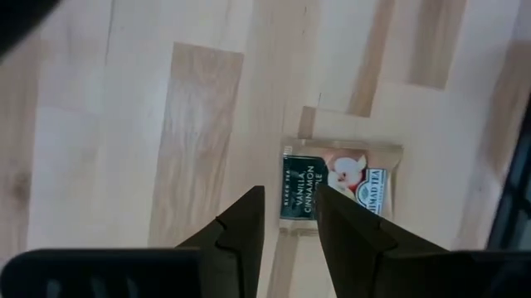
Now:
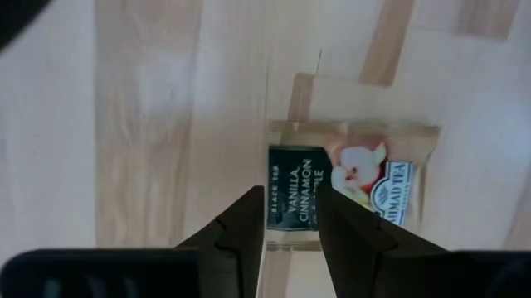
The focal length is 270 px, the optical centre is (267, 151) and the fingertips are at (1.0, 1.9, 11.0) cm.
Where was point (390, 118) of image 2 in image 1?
[369, 138]
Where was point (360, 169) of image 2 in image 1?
[348, 173]
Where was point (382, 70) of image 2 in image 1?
[361, 107]
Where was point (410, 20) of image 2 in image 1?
[379, 74]
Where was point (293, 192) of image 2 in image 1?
[300, 189]
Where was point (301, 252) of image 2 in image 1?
[305, 238]
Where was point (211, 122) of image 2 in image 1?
[243, 139]
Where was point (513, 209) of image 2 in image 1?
[462, 206]
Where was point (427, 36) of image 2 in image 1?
[391, 85]
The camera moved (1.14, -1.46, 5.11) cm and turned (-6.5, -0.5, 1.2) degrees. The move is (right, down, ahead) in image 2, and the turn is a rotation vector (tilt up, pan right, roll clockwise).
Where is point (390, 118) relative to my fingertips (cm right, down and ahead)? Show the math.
In image 1: (369, 138)
Lens distortion: small
With the camera's turn undone = (369, 138) rotated by (6.5, 0.5, -1.2) degrees = (372, 105)
Shift in x = 372 − 390 = -18 px
Pixels from centre = 372 − 267 = 105 px
Depth = (focal length × move right − pixels from centre × move ahead) / shift = (270 × 1.14 − 105 × 5.11) / (-18) = (307.8 − 536.55) / (-18) = -228.75 / (-18) = 12.7 cm
Right of the camera = (x − centre x) × depth / focal length = (390 − 267) × 12.7 / 270 = 5.8 cm
Down from the camera = (y − centre y) × depth / focal length = (118 − 151) × 12.7 / 270 = -1.6 cm
From the fingertips = (right, down, depth) − fingertips = (5.8, -1.6, 12.7) − (1.0, 1.9, 11.0) = (4.8, -3.5, 1.7) cm
Between the fingers? no
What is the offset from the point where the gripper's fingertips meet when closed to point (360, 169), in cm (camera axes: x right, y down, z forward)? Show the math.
In image 1: (348, 173)
Lens distortion: small
With the camera's turn undone = (348, 173) rotated by (6.5, 0.5, -1.2) degrees = (350, 141)
Shift in y = 141 − 169 = -28 px
Pixels from centre = 141 − 151 = -10 px
Depth = (focal length × move down − pixels from centre × move ahead) / shift = (270 × (-1.46) − (-10) × 5.11) / (-28) = (-394.2 − (-51.1)) / (-28) = -343.1 / (-28) = 12.3 cm
Right of the camera = (x − centre x) × depth / focal length = (360 − 267) × 12.3 / 270 = 4.2 cm
Down from the camera = (y − centre y) × depth / focal length = (169 − 151) × 12.3 / 270 = 0.8 cm
From the fingertips = (right, down, depth) − fingertips = (4.2, 0.8, 12.3) − (1.0, 1.9, 11.0) = (3.2, -1.1, 1.3) cm
Between the fingers? no
